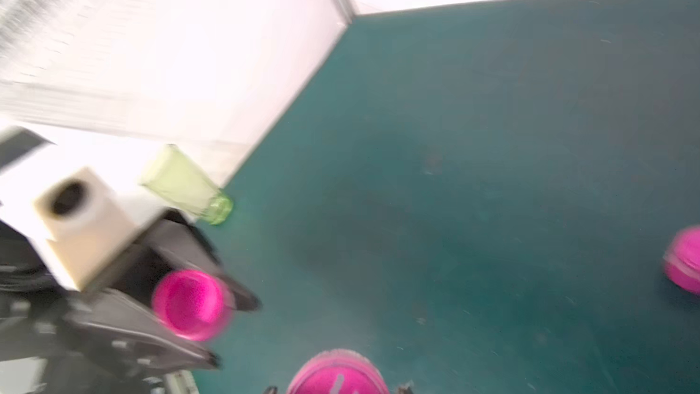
Width across the pink lid at (191, 299), please. Give it in cm. 4.3 cm
What's the range from the camera to the pink lid at (191, 299) (cm)? 17.7 cm
